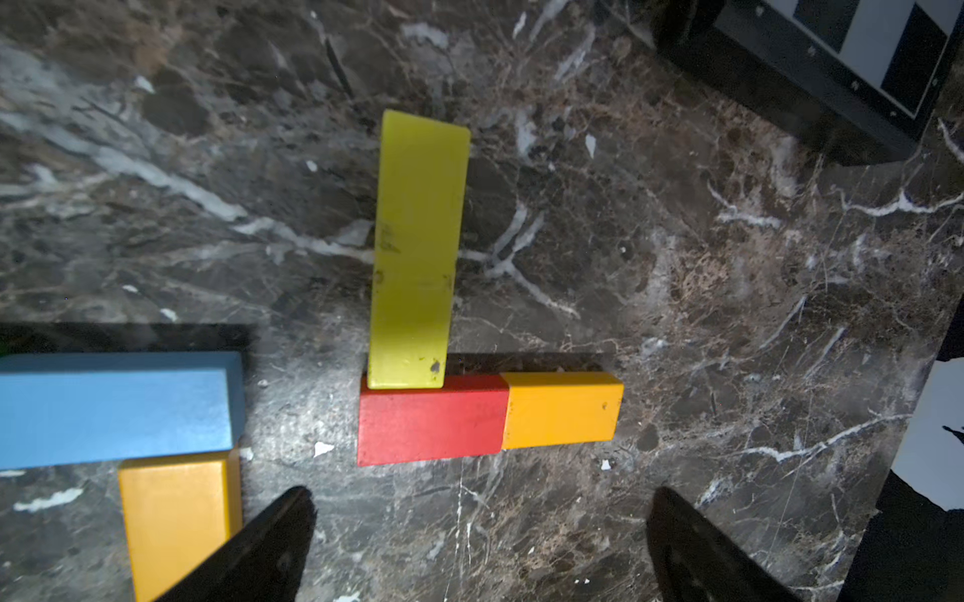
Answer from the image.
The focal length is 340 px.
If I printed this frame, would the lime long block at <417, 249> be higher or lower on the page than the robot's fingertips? higher
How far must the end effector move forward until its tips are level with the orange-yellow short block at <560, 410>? 2.3 in
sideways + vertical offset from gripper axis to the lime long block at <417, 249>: 0.9 in left, 2.0 in up
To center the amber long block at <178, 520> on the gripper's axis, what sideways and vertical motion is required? 4.1 in left, 1.0 in down
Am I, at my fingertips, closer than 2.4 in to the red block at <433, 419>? yes
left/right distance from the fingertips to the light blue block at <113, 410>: 4.5 in left
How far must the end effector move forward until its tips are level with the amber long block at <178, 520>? 0.4 in
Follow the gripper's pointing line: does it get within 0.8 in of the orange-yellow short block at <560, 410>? no
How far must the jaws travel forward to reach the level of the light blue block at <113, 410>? 0.6 in
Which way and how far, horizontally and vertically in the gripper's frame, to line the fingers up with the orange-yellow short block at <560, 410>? 1.5 in right, 0.9 in down
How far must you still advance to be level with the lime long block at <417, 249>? 2.1 in
